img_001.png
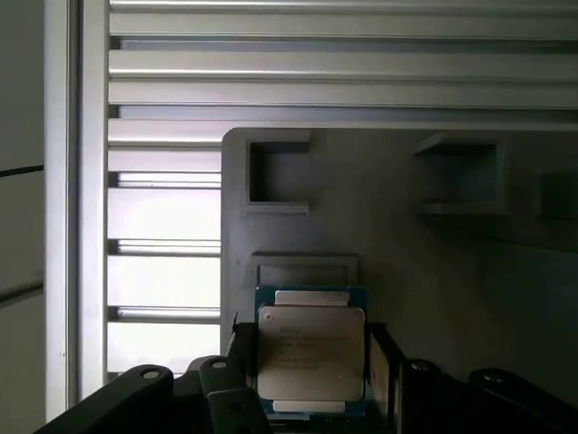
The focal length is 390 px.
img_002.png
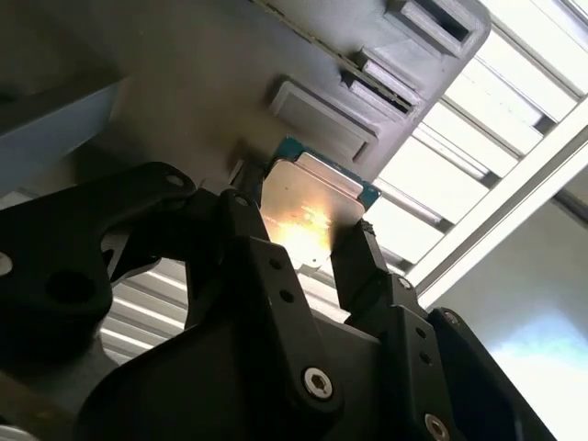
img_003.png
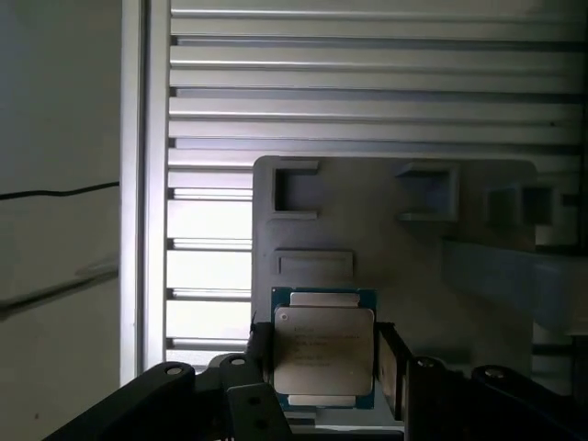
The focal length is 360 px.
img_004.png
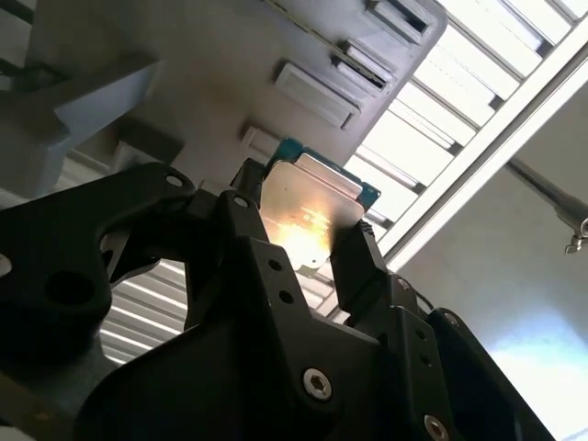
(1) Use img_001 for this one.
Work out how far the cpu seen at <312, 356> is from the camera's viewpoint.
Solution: The camera's distance to the cpu seen at <312, 356> comes out to 15.3 cm.
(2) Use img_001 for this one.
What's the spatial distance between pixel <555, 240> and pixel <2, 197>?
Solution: The Euclidean distance from pixel <555, 240> to pixel <2, 197> measures 126.8 cm.
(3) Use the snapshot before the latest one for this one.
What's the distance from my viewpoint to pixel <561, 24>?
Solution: The z-distance from the camera to pixel <561, 24> is 27.8 cm.
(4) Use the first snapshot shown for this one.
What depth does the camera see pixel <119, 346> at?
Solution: The camera is separated from pixel <119, 346> by 22.6 cm.
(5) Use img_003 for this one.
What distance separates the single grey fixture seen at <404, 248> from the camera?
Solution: The range from the camera to the single grey fixture seen at <404, 248> is 27.7 cm.
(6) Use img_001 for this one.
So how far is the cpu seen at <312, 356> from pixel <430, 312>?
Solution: The 3D distance between the cpu seen at <312, 356> and pixel <430, 312> comes to 9.9 cm.
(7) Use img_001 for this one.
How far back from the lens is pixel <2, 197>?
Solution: Pixel <2, 197> lies at roughly 105.7 cm from the camera.
